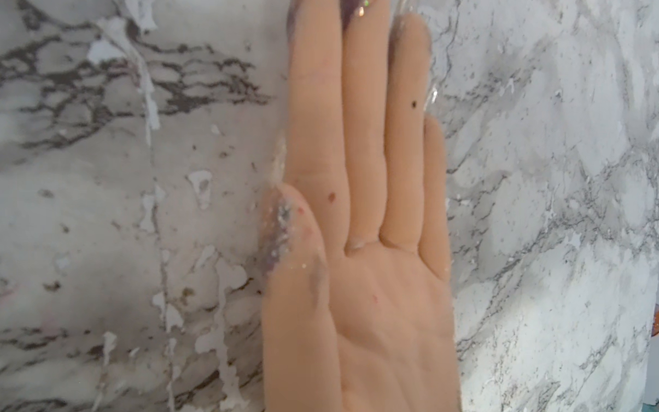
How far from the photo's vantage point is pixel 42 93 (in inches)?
2.87

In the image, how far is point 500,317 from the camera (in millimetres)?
221

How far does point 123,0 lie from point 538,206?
242 millimetres

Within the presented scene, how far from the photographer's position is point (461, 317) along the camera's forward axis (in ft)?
0.63

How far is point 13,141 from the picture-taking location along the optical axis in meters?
0.07

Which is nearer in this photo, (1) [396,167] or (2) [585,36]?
(1) [396,167]

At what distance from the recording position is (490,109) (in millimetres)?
199

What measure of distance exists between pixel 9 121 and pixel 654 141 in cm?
52.9

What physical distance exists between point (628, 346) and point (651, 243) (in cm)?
11.1

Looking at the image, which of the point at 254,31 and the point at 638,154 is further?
the point at 638,154

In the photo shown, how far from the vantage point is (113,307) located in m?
0.08

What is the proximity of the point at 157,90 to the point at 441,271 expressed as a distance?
0.10m

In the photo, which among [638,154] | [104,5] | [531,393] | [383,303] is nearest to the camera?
[104,5]

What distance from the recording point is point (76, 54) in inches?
3.05

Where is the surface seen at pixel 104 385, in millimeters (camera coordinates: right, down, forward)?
(-55, 41, 81)

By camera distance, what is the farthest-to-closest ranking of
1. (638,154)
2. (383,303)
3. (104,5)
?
(638,154) → (383,303) → (104,5)

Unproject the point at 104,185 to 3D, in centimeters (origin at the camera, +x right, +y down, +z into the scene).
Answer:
(-5.3, -0.4, 8.1)

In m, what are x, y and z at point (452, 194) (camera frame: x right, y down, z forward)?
(0.055, -0.004, 0.180)

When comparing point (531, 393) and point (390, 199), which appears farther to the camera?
point (531, 393)

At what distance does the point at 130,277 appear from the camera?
8.5 cm

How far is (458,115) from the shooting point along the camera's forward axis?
180mm

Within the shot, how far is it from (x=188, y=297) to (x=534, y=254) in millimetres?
224

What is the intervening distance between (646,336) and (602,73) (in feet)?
1.17
